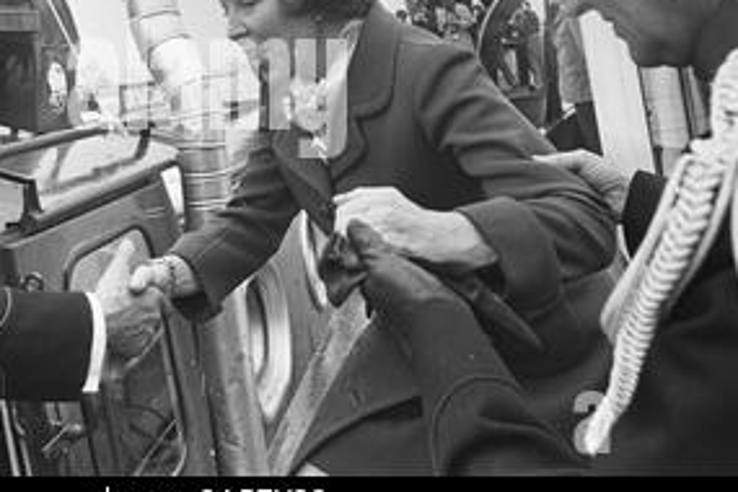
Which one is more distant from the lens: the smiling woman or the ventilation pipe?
The ventilation pipe
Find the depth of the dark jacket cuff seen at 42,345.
~5.3ft
